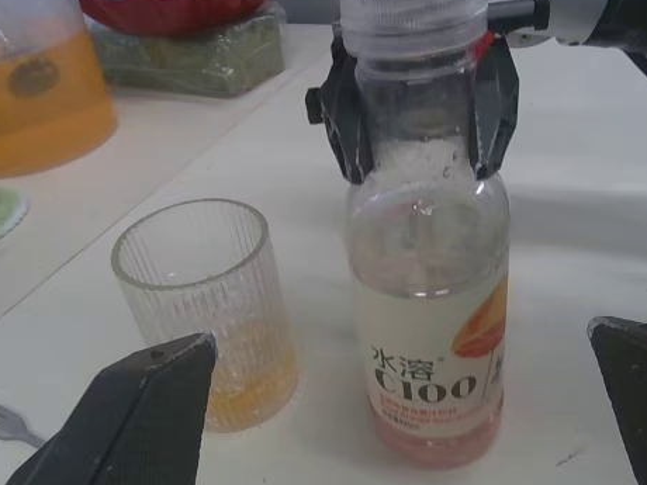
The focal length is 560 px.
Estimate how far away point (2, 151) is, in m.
0.485
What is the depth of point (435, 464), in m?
0.246
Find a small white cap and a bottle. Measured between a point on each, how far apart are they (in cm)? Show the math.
Small white cap: at (407, 6), depth ≈ 14.1 cm
Bottle: at (426, 224), depth ≈ 17.6 cm
Difference across the image ≈ 5.2 cm
Depth difference = 17.6 - 14.1 = 3.5 cm
Distance = sqrt(difference across the image^2 + depth difference^2) = sqrt(5.2^2 + 3.5^2) = 6.3 cm
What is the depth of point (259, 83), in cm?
61.7
